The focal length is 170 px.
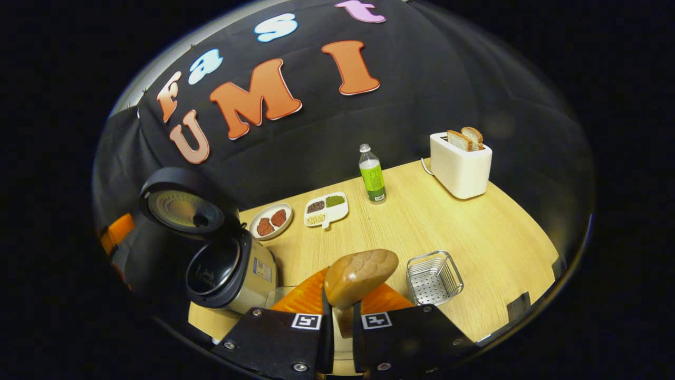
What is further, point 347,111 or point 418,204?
point 347,111

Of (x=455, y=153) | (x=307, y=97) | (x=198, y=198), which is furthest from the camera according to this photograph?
(x=307, y=97)

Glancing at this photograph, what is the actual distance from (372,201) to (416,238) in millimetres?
204

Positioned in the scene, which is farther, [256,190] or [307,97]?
[256,190]

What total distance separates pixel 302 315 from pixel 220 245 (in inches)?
13.95

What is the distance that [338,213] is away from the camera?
528mm

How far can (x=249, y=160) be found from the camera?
667 mm

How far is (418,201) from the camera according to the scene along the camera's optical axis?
0.462 meters

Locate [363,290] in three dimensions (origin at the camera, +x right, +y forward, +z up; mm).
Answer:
(14, 81, -63)

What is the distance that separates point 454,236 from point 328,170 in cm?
56.3

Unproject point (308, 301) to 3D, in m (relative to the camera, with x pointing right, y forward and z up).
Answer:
(-0.019, 0.084, -0.076)

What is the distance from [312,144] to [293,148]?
0.261 feet

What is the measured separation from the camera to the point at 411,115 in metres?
0.571

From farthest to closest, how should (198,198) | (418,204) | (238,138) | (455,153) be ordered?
(238,138) → (418,204) → (455,153) → (198,198)

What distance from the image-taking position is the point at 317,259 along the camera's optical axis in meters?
0.401

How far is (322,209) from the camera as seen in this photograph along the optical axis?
1.904 ft

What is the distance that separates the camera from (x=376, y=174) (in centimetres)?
45.5

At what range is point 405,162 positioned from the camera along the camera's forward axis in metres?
0.703

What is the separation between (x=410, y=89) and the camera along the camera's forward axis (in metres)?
0.501

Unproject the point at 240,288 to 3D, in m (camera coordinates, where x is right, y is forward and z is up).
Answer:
(-0.164, 0.203, -0.181)

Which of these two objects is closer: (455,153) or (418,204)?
(455,153)

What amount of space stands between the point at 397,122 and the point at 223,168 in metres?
0.825

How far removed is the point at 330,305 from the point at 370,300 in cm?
2.5
